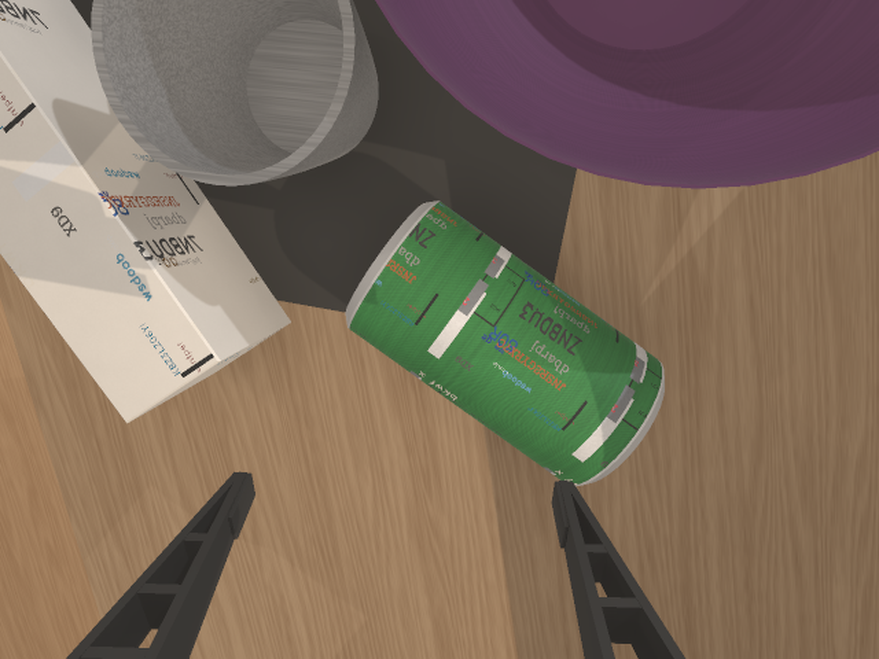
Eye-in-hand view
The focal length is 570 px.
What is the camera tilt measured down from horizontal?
75°

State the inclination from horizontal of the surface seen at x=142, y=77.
83°

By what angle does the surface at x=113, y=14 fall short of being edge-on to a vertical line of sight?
5°

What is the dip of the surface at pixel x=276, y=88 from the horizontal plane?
0°

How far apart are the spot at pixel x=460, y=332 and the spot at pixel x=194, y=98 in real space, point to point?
5.7 inches

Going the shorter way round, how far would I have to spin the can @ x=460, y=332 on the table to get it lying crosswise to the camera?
35°

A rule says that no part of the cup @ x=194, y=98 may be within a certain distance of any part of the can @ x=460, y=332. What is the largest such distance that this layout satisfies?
1.5 inches

